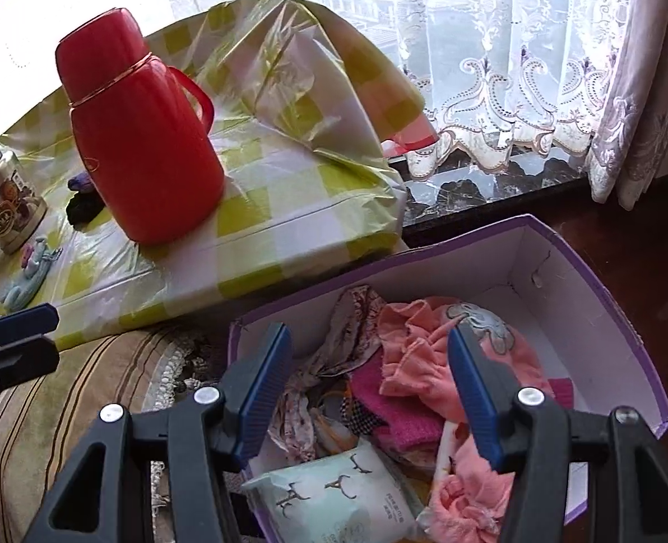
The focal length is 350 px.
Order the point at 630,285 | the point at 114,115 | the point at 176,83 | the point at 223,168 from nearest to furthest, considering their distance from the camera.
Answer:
the point at 114,115
the point at 176,83
the point at 223,168
the point at 630,285

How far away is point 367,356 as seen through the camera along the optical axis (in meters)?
0.31

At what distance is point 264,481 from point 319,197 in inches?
9.64

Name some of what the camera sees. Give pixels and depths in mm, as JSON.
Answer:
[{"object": "pink garment", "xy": [437, 365], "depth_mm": 251}]

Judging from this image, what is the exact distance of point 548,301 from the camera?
31.1cm

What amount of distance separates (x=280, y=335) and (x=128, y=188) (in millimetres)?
251

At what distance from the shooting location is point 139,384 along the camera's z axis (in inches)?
8.77

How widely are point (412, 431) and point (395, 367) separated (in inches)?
2.22

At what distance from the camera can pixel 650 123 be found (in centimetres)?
57.0

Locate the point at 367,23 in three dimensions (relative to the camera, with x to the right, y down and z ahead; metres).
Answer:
(0.063, -0.560, 0.636)

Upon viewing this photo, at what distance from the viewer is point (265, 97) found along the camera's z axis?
40.8 cm

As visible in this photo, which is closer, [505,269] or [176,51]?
[505,269]

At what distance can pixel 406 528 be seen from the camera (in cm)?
20.8

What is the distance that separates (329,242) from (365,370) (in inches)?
4.58

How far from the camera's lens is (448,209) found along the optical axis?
3.252ft

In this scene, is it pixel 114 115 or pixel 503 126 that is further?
pixel 503 126

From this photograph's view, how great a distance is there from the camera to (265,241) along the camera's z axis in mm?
301

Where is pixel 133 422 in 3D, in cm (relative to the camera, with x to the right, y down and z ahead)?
(-5.3, 4.0, 7.3)
